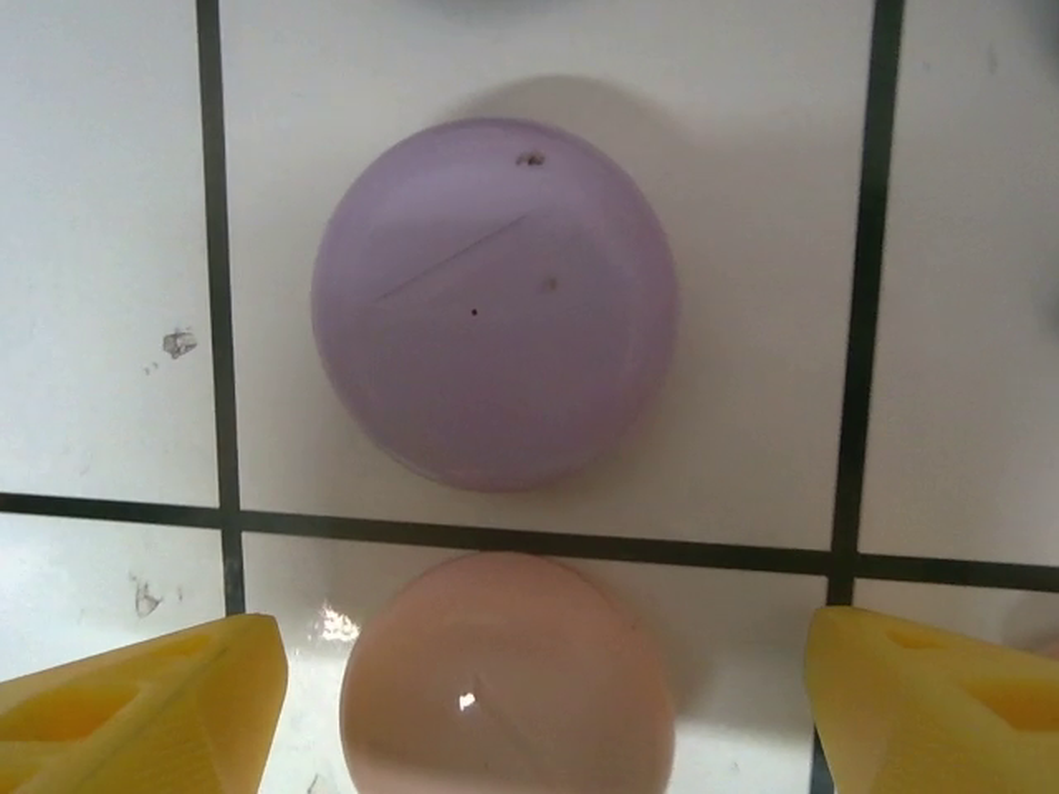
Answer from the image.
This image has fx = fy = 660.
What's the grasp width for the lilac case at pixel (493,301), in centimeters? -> 4.7 cm
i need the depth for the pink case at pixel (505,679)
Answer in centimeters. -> Maybe 9.1 cm.
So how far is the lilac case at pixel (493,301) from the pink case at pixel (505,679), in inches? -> They're about 2.1 in apart.
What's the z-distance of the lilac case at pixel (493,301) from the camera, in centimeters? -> Its depth is about 8.1 cm.
